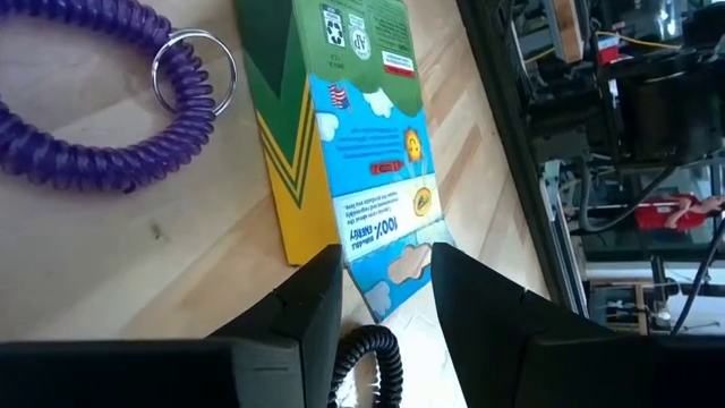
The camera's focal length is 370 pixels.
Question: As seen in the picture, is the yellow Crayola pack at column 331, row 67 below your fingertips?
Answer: No.

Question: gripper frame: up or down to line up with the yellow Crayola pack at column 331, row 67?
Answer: Move the gripper up.

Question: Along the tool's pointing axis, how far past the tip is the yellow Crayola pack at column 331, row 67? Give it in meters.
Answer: Close to 0.010m.

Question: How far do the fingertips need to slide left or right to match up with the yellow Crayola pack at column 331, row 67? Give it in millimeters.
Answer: That's 18mm left.

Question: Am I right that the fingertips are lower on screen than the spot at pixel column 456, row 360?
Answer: No.

